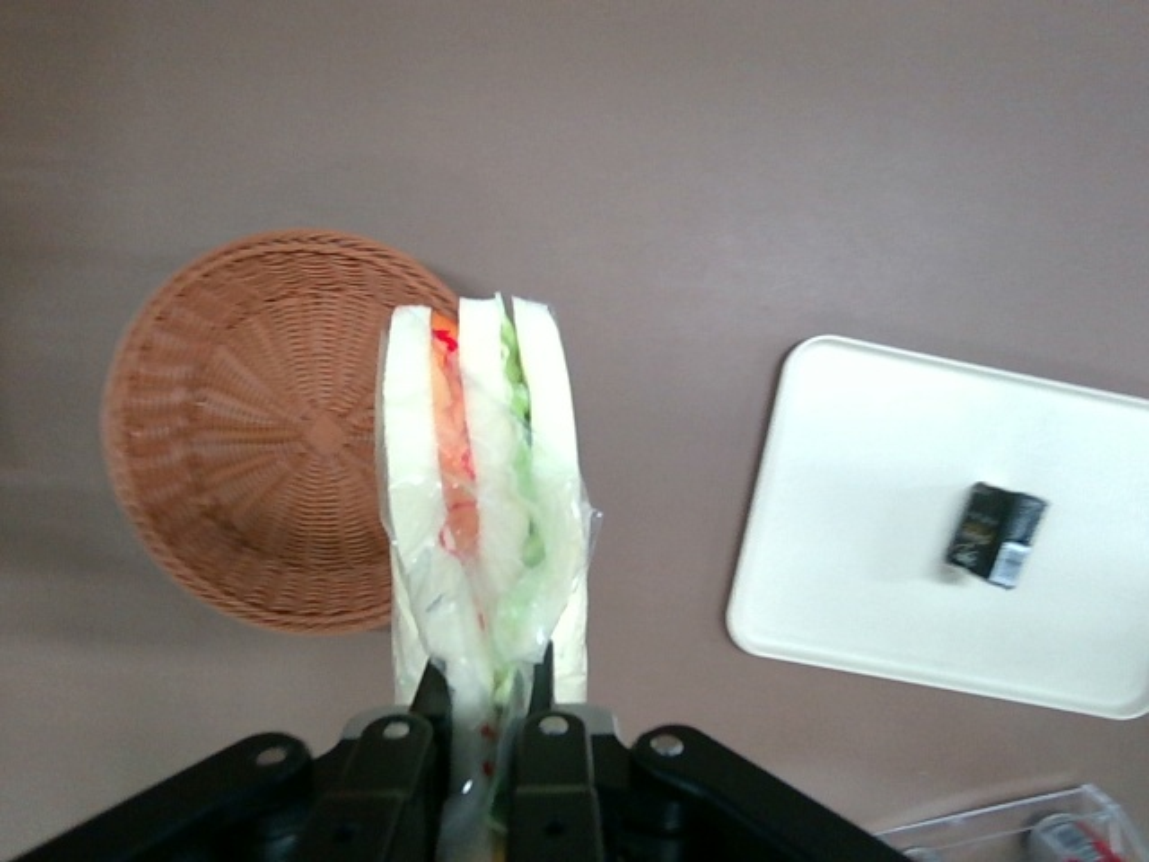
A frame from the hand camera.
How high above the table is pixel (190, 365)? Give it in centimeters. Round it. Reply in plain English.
It's 2 cm up.
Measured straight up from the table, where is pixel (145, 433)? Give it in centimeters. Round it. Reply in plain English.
Its height is 4 cm.
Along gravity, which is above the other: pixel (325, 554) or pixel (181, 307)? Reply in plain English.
It's pixel (181, 307).
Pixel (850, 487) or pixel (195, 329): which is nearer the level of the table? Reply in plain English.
It's pixel (850, 487).
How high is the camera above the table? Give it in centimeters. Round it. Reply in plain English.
It's 55 cm up.
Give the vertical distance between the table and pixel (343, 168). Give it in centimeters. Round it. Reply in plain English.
It's 0 cm up.
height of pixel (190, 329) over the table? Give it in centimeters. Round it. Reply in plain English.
It's 3 cm up.
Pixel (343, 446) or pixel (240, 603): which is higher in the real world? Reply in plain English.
It's pixel (240, 603).
